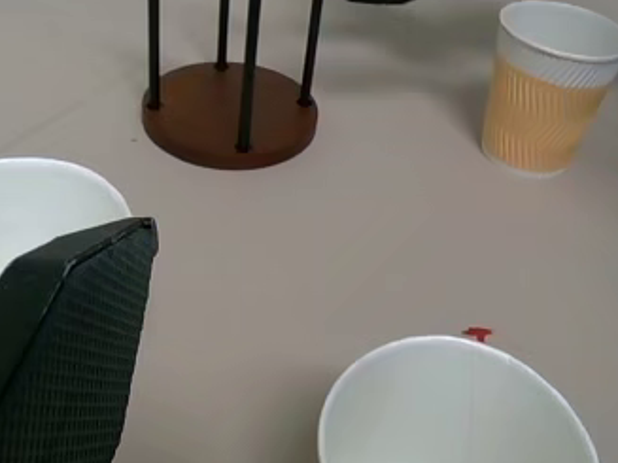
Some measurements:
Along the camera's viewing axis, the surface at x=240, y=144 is 40.0 centimeters out.
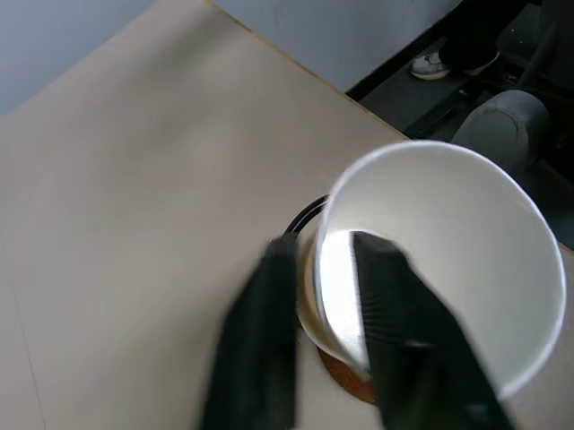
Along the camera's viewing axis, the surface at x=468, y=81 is 108.4 centimeters out.
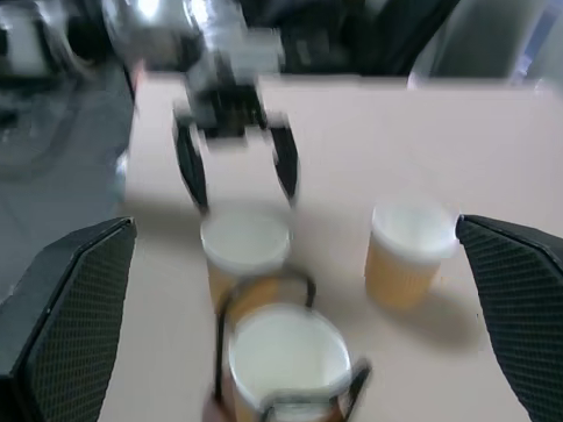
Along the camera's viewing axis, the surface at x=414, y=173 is 61.7 centimeters out.
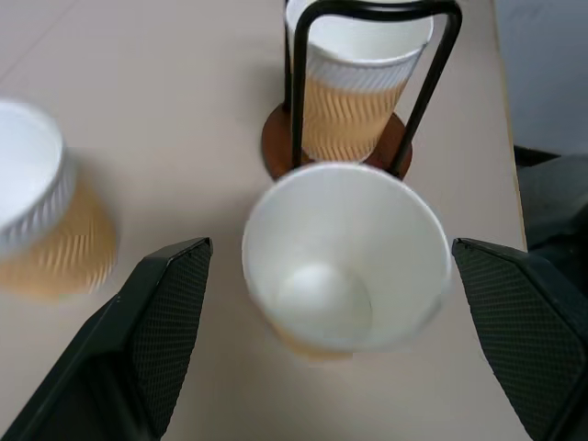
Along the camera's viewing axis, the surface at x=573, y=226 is 39.6 centimeters out.
